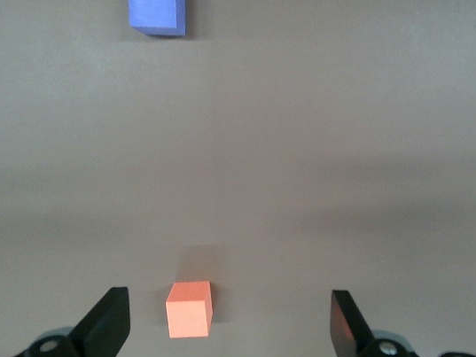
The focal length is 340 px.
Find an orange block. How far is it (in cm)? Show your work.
Location: (189, 300)
Endpoints: (188, 281), (190, 336)
Apparent span = sqrt((190 - 188)**2 + (336 - 281)**2) = 55 px
Physical span ~ 8.3 cm
Depth = focal length * physical span / apparent span = 340 * 8.3 / 55 = 51.3 cm
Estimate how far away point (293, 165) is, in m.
0.53
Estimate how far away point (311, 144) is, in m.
0.52
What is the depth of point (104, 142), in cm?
51.3
